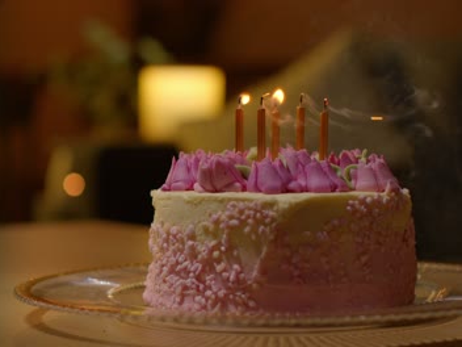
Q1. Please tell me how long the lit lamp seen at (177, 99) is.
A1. around 0.204 m

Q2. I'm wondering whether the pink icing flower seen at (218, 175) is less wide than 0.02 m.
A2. no

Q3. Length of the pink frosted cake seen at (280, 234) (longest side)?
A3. around 0.176 m

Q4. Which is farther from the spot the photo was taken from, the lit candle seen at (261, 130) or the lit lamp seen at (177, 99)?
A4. the lit lamp

